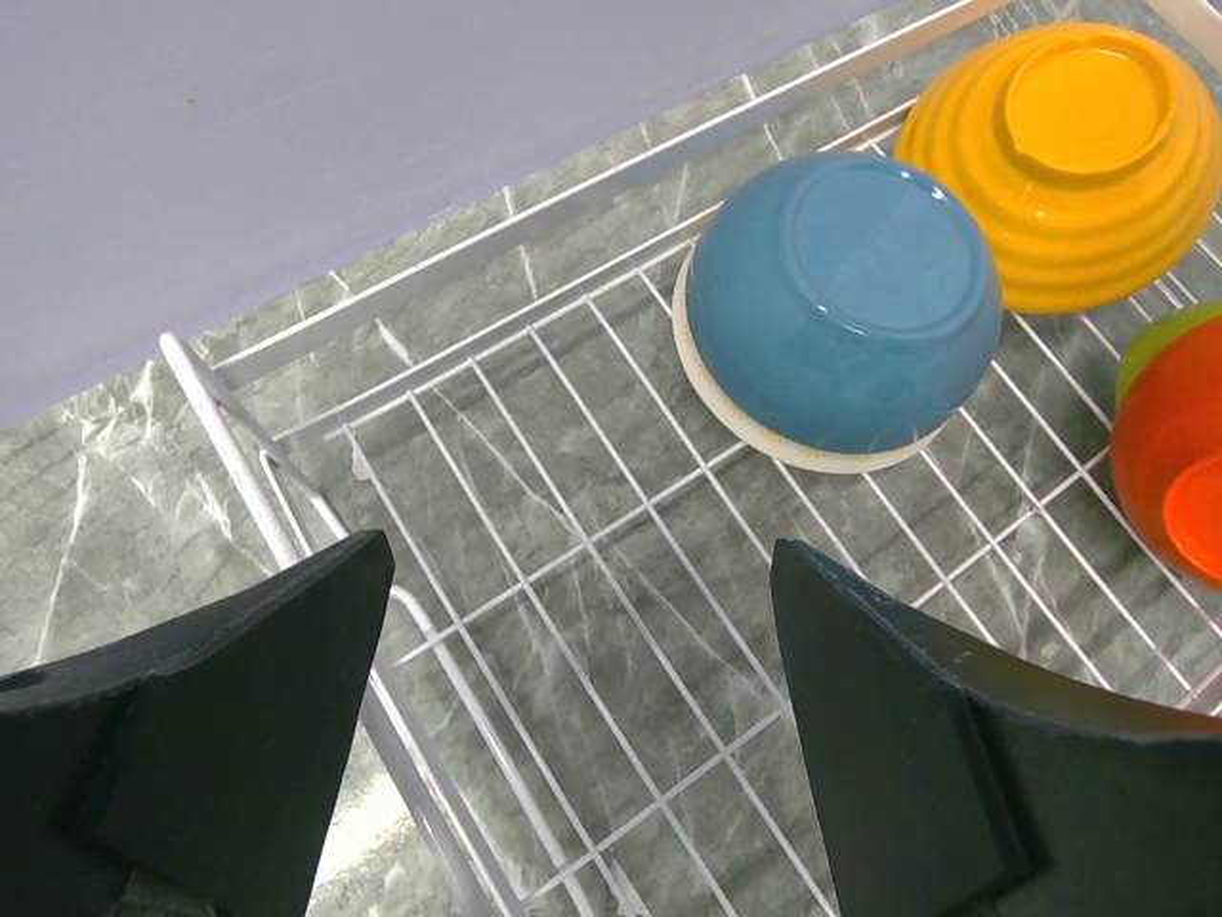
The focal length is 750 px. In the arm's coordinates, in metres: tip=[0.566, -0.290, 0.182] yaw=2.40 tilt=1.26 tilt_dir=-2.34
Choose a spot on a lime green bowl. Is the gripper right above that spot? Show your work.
Lime green bowl: at (1173, 325)
Where the gripper would land: (553, 656)
Error right in the picture ≈ 0.241 m
Error up in the picture ≈ 0.127 m
Picture right, in the arm's axes = (cos(yaw), sin(yaw)) = (cos(2.40), sin(2.40)) = (-0.737, 0.675)
Picture up, in the arm's axes = (-sin(yaw), cos(yaw)) = (-0.675, -0.737)
Move = error right × picture right + error up × picture up = 0.241 × (-0.737, 0.675) + 0.127 × (-0.675, -0.737) = (-0.263, 0.069) m
New position = tip + move = (0.566, -0.290) + (-0.263, 0.069) = (0.303, -0.221) m
Distance to move = √((-0.263)² + 0.069²) = 0.272 m
Lined up (within 0.02 m)? 0.272 ≥ 0.02, so no
